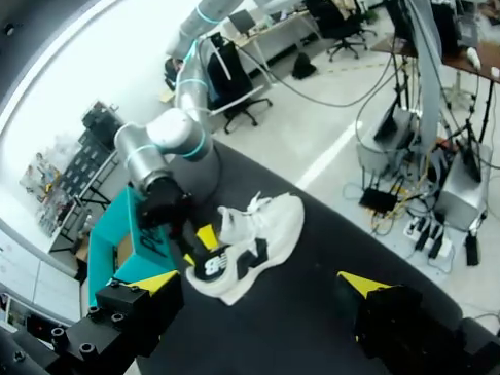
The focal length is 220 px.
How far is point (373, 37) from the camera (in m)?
2.582
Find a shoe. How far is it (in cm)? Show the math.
Position in the image: (272, 227)
Edges: (223, 228), (279, 263)
Size in the image = sqrt((279 - 223)**2 + (263 - 228)**2) = 66 px
True size ~ 13.7 cm
Depth = focal length * true size / size in the image = 220 * 13.7 / 66 = 45.7 cm
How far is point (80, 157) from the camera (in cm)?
207.2
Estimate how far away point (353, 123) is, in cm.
167.9
